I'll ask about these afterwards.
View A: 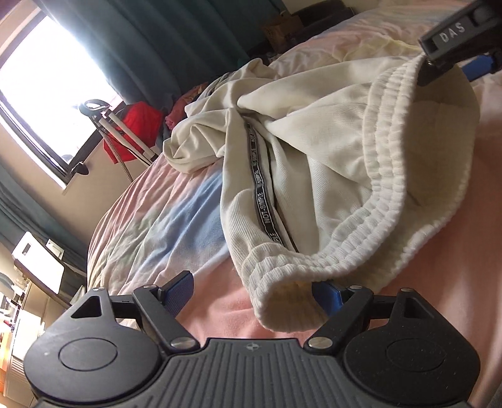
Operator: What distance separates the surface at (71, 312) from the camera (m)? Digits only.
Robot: 0.07
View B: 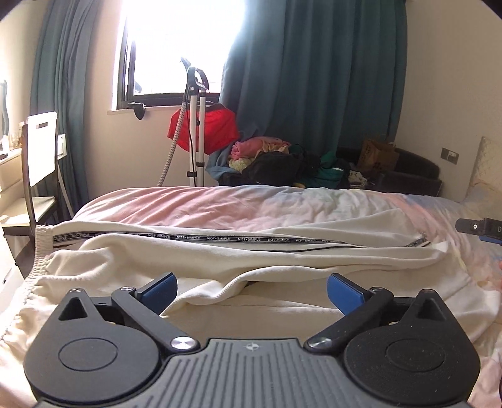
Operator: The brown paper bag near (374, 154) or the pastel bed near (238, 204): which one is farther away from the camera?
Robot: brown paper bag
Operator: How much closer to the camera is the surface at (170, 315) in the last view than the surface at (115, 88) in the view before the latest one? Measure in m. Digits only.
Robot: 0.94
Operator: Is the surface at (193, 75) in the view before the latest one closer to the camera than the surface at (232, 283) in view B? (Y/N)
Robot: N
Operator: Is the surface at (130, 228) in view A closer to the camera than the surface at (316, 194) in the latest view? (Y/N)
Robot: Y
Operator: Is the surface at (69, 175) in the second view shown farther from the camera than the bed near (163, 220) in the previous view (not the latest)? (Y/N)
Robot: Y
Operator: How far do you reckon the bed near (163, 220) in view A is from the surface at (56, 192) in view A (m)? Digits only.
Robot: 1.64
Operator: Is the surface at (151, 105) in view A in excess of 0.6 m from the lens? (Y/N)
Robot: Y
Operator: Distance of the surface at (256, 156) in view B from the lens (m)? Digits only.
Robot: 1.25
